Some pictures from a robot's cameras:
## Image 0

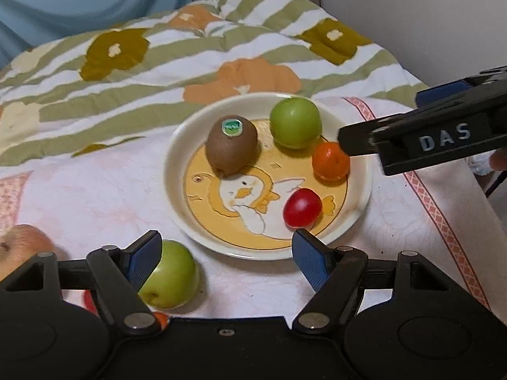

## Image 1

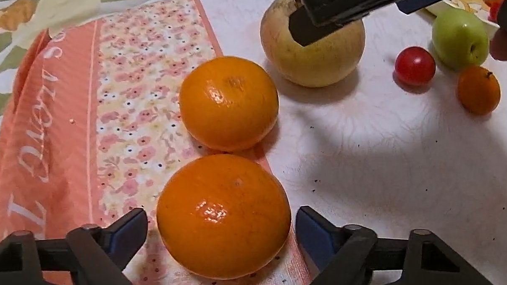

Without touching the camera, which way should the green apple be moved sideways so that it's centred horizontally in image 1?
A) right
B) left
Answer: B
